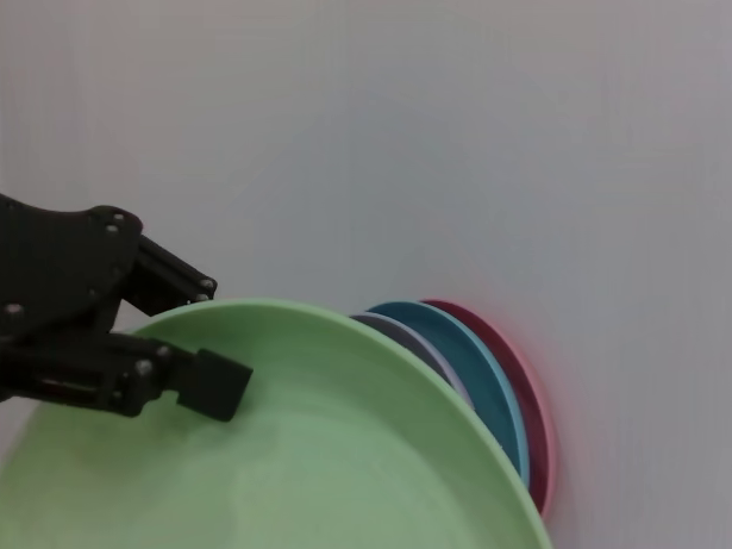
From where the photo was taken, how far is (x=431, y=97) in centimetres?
48.8

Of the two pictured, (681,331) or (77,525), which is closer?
(77,525)

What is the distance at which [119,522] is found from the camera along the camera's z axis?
26.7cm

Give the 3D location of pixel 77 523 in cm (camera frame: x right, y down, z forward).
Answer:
(-10.5, 9.1, 26.7)

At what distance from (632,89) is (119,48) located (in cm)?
50.1

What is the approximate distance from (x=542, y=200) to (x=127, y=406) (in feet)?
0.94

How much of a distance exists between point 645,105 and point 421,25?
0.554 feet

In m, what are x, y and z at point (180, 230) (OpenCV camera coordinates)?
(-0.174, -0.041, 0.680)

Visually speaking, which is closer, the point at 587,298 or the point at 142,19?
the point at 587,298

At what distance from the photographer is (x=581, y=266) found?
424mm

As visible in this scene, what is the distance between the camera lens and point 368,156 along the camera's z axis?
1.735 feet

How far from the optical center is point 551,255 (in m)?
0.44

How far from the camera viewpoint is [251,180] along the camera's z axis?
61.2cm

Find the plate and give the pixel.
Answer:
(308, 467)

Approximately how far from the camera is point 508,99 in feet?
1.47

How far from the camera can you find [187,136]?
25.79 inches

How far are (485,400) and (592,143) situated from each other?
160 millimetres

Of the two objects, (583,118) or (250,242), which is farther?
(250,242)
